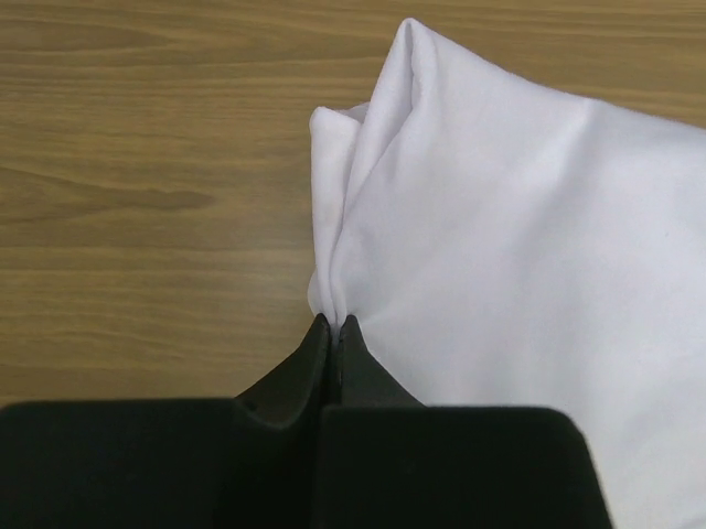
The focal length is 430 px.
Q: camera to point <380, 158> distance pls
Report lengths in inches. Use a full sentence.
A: From where the picture was taken, point <380, 158> is about 6.8 inches away.
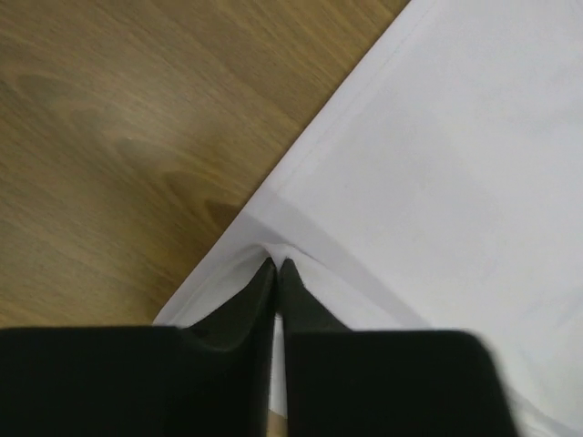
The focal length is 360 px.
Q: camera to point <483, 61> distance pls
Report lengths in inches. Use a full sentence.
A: From where the picture was taken, point <483, 61> is about 8.5 inches away.
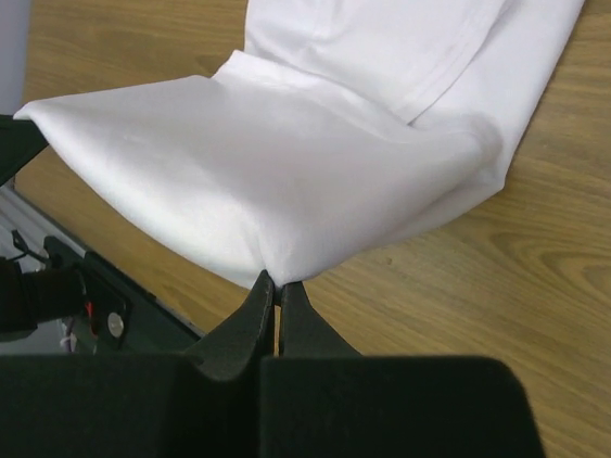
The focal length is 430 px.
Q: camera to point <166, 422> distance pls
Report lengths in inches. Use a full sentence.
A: From where the picture was taken, point <166, 422> is about 1.3 inches away.
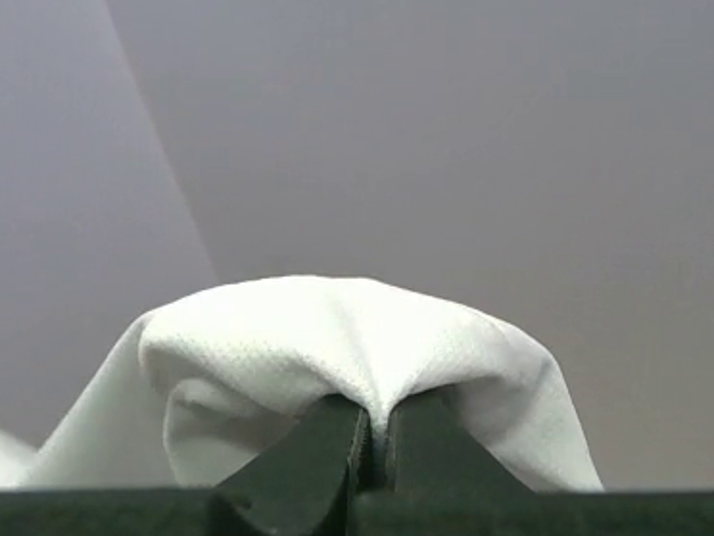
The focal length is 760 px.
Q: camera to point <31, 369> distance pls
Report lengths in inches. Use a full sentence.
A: From where the picture was taken, point <31, 369> is about 35.6 inches away.
